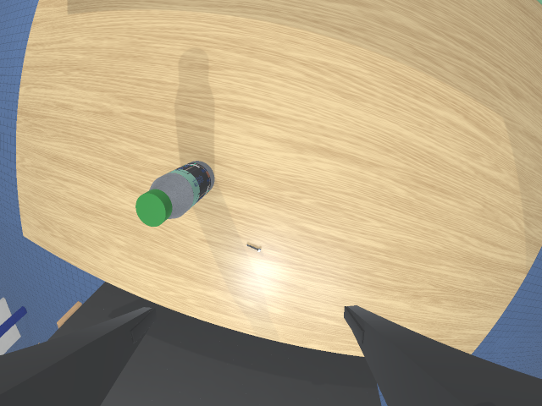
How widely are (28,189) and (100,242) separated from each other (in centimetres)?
20.2

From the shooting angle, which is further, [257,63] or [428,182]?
[428,182]

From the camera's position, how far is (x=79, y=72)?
0.289 meters

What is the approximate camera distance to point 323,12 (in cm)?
24.6

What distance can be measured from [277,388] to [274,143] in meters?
0.680

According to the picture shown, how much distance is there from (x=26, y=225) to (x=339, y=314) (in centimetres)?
61.2

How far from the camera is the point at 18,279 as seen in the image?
55.34 inches

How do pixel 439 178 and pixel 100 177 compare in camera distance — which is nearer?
pixel 439 178

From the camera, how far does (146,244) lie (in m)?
0.361

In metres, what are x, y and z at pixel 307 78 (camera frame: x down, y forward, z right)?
(-0.138, 0.273, 0.041)

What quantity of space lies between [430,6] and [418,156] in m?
0.194

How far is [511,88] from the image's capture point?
0.238 m

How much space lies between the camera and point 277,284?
1.177 feet

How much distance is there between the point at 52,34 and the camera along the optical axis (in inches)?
10.59

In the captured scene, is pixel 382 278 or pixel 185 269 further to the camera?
pixel 185 269

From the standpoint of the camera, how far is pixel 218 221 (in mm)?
337

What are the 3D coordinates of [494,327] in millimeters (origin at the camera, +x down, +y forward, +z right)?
(760, 1110, 1363)
